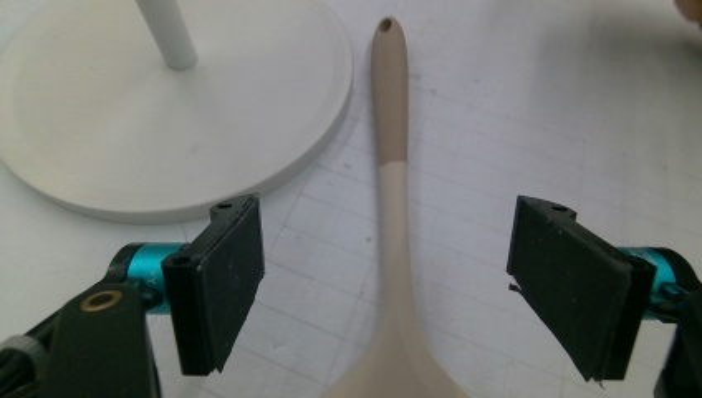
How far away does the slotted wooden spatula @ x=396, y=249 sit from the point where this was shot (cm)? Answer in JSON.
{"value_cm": 17.9}
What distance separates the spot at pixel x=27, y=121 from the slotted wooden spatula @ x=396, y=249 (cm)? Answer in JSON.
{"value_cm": 20.5}
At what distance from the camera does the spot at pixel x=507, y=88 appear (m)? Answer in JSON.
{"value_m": 0.236}
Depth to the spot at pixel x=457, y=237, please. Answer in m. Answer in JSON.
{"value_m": 0.184}
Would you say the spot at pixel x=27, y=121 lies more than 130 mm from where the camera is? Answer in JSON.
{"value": true}
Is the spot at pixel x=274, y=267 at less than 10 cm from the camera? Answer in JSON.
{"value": false}
